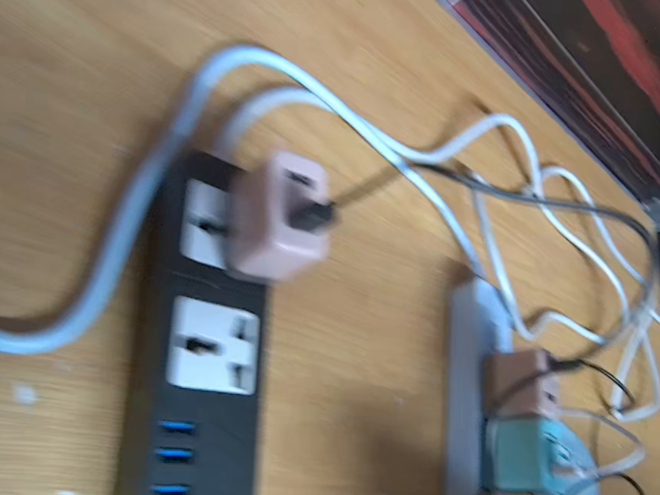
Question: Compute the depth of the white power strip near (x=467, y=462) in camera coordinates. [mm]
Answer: About 308 millimetres.

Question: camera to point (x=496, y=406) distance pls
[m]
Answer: About 0.310 metres.

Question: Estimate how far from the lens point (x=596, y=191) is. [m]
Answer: About 0.623 metres.

